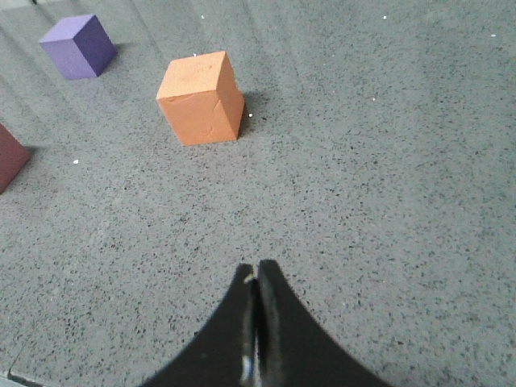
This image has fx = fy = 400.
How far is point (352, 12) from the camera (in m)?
0.487
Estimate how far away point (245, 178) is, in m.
0.355
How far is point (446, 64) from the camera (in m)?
0.382
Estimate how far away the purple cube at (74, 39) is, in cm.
55.2
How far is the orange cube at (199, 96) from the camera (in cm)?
38.6
